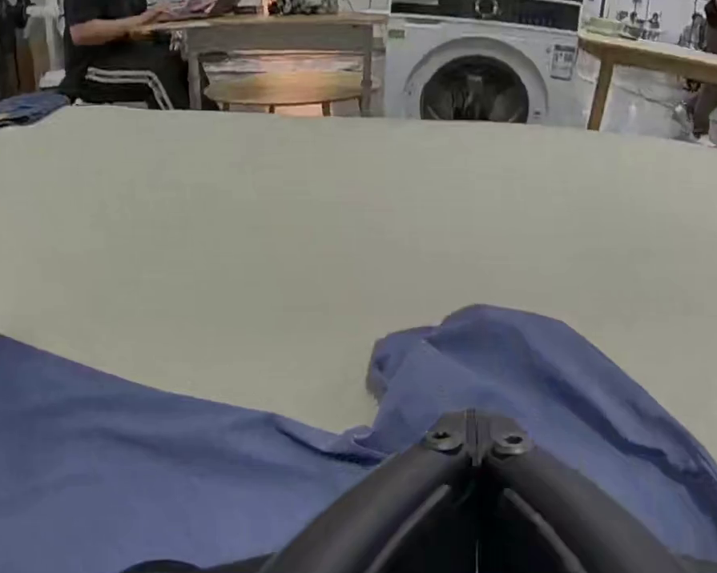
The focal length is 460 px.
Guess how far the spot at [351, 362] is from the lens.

0.340 meters

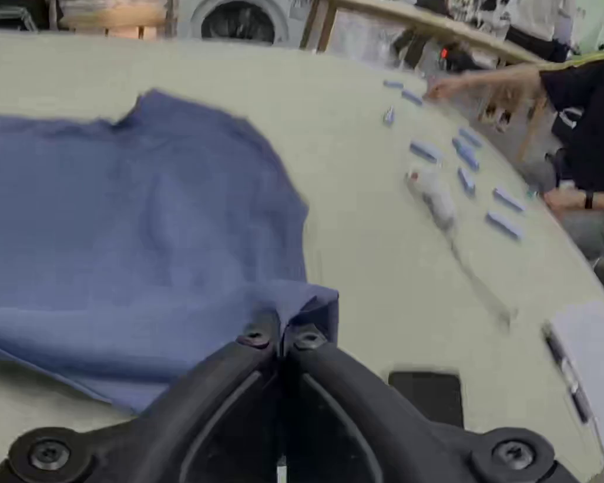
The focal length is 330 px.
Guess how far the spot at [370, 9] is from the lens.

1.248 meters

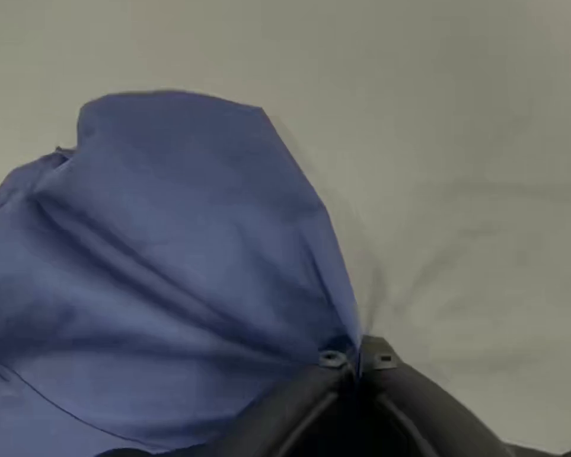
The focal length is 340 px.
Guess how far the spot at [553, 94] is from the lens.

0.141 meters

